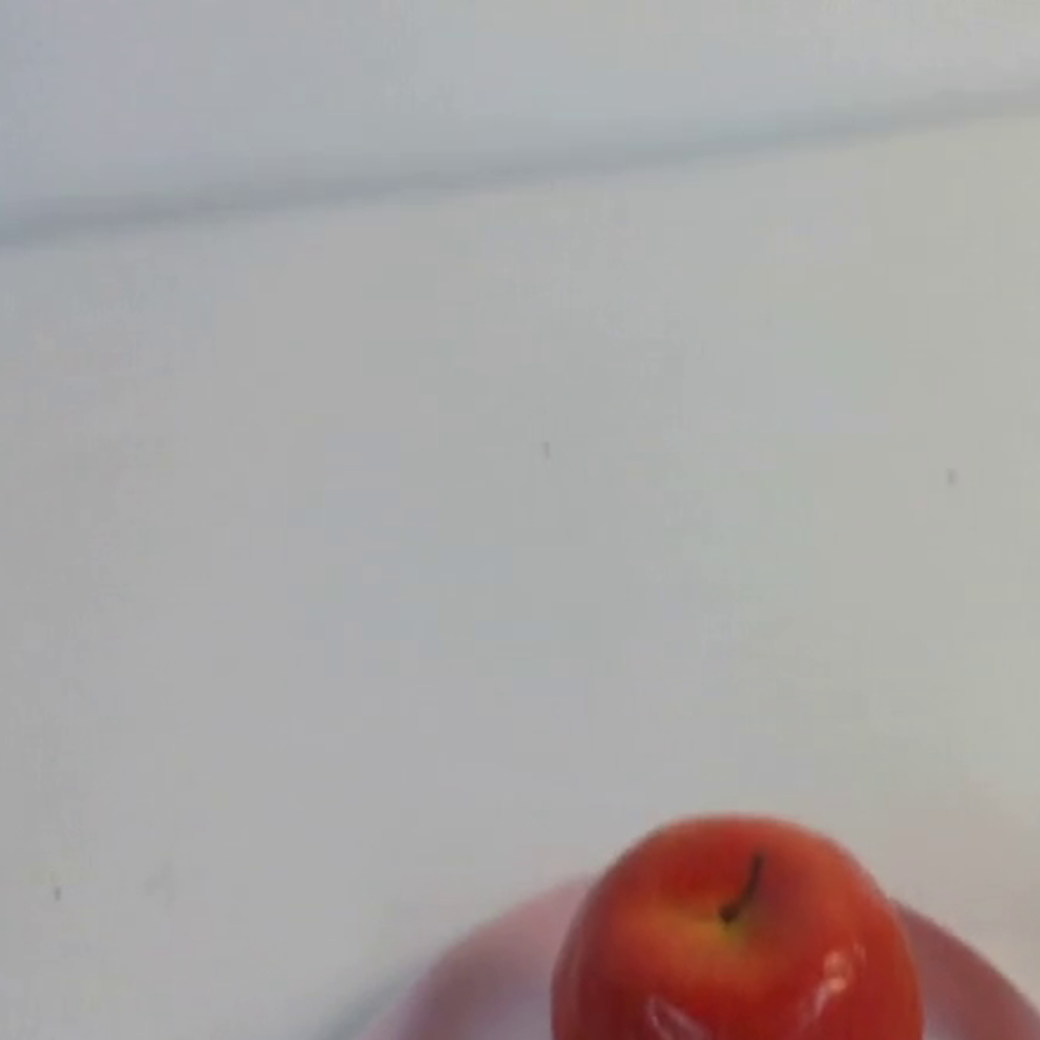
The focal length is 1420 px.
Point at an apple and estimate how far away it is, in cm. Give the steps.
Position in the image: (735, 989)
Opposite edges: (554, 972), (916, 972)
Apparent span = 916 - 554 = 362 px
Actual span ≈ 7.8 cm
Distance from the camera = focal length * actual span / apparent span = 1420 * 7.8 / 362 = 30.6 cm
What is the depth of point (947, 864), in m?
0.403
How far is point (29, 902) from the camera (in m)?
0.411
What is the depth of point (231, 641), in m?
0.487
